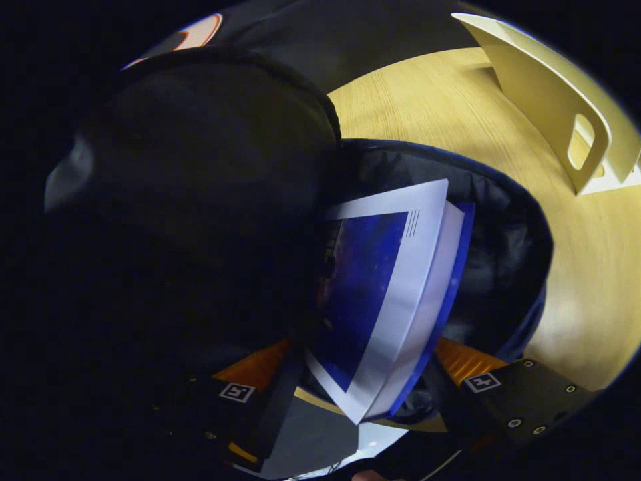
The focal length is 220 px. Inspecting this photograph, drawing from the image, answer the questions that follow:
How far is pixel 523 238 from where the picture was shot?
131 millimetres

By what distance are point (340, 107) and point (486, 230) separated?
0.44m

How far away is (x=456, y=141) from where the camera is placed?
223mm

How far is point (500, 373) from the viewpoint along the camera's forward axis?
50mm

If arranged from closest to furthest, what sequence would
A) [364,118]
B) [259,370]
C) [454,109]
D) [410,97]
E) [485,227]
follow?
[259,370] < [485,227] < [454,109] < [410,97] < [364,118]

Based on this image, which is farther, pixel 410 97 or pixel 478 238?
pixel 410 97

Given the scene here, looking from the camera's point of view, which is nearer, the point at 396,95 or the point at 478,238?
the point at 478,238

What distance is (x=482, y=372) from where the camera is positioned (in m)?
0.06

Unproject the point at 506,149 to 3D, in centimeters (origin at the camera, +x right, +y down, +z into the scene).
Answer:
(22.8, -13.5, 17.0)

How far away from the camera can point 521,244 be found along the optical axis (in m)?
0.13

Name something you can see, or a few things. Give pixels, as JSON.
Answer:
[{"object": "blue-and-white book", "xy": [386, 294]}]

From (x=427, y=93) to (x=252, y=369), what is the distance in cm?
46.5

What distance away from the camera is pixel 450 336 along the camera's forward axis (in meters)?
0.16

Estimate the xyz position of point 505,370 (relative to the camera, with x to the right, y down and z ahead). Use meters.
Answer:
(0.080, 0.067, 0.051)

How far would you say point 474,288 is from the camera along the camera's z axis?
15.8 cm

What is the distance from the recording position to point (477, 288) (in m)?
0.16

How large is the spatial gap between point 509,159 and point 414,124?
16.4 cm

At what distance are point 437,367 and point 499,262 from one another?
0.14 m
